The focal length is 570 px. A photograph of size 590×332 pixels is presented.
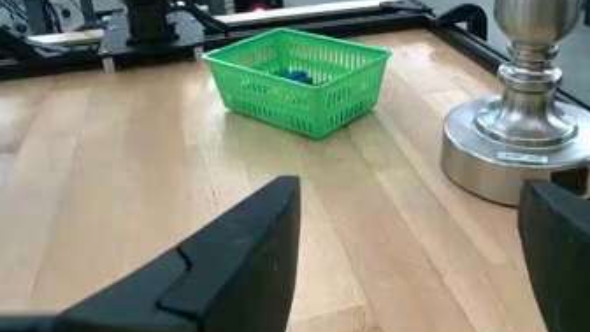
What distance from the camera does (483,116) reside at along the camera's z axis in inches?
16.62

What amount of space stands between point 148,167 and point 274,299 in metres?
0.413

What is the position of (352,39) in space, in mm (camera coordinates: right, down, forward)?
(77, -168, 745)

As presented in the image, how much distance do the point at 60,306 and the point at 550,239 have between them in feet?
1.049

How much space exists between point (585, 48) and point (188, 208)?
2955 millimetres

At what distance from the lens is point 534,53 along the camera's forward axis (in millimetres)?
383

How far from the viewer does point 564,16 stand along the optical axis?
0.359m

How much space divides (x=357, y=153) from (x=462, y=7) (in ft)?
1.129

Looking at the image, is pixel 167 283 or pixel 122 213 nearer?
pixel 167 283

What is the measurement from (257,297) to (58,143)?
19.87 inches

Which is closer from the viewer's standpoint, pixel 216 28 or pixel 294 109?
pixel 294 109

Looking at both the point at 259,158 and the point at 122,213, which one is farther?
the point at 259,158

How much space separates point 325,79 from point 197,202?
0.219 metres

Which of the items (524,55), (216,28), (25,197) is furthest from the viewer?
(216,28)

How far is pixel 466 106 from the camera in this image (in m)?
0.453

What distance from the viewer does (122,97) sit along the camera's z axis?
2.059 feet

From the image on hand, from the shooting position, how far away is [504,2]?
37.0 cm

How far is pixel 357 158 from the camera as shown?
46.8cm

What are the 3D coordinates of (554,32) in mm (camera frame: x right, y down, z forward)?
(177, -90, 365)

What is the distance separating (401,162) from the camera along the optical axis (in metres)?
0.456

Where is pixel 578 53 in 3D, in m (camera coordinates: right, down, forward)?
(1.476, -0.580, 2.778)

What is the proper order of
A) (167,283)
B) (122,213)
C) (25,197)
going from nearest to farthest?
(167,283) → (122,213) → (25,197)

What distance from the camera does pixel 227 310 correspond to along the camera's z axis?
0.070 meters
